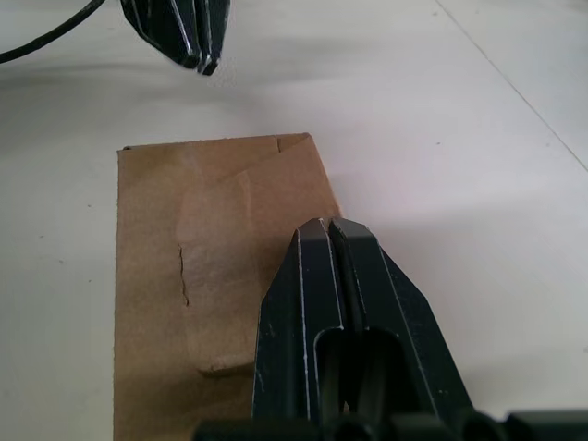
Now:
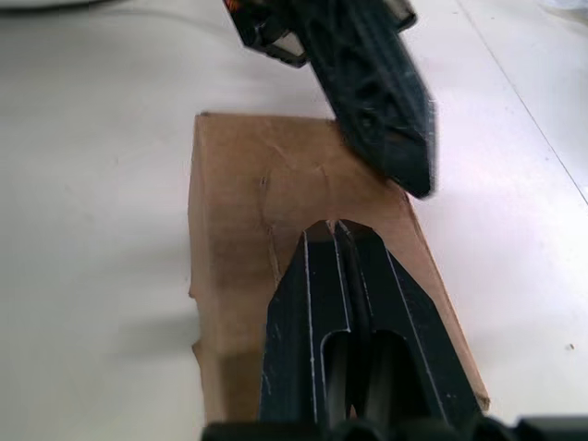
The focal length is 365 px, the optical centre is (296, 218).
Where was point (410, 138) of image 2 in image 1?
moved
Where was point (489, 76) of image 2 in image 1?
[476, 70]
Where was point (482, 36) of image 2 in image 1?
[465, 32]
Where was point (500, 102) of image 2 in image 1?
[491, 95]
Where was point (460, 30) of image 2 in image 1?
[441, 30]
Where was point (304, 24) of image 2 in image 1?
moved
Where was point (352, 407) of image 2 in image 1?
on the gripper
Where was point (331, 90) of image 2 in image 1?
moved
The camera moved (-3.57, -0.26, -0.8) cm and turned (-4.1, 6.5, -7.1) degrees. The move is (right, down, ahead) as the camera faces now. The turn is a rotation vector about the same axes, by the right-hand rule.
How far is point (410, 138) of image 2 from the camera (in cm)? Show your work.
Match in image 1: it moved, so can't triangulate
Depth ~ 10.7 cm
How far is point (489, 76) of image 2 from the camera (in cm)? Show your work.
Match in image 1: (476, 70)
Lens distortion: small
With the camera's turn undone = (476, 70) rotated by (4.1, -6.5, 7.1) degrees = (449, 68)
Disparity in x = 449 - 489 = -40 px
Pixels from centre = 449 - 296 = 153 px
Depth = (focal length * move right - pixels from centre * move ahead) / disparity = (365 * (-3.57) - 153 * (-0.8)) / (-40) = (-1303.05 - (-122.4)) / (-40) = -1180.65 / (-40) = 29.5 cm
